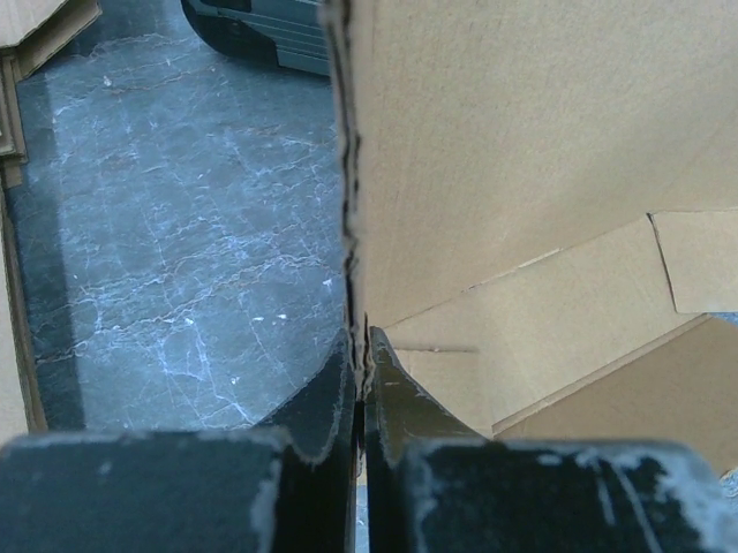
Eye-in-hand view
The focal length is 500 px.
Relative to the camera, the spot at (x=580, y=98) sits at a depth of 0.15 meters.
From the lens, the spot at (x=177, y=333) is about 0.22 meters away.
The estimated depth of the spot at (x=624, y=414) from the camera is 0.22 meters.
The picture puts the spot at (x=179, y=304) at a depth of 0.22 meters.
